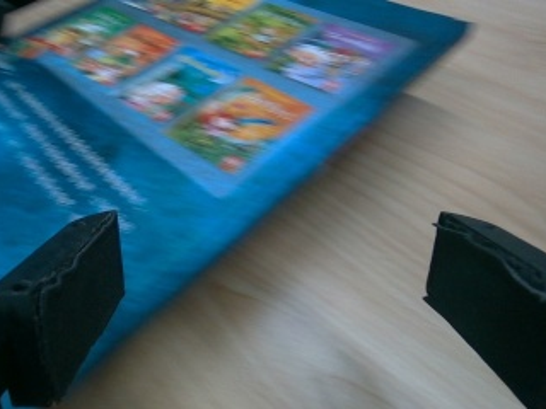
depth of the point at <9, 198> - 0.143 m.
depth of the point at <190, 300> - 0.160 m.
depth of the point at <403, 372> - 0.142 m.
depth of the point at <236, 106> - 0.166 m.
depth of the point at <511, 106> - 0.227 m.
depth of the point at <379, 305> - 0.157 m.
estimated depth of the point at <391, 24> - 0.197 m.
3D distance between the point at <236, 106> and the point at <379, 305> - 0.106 m.
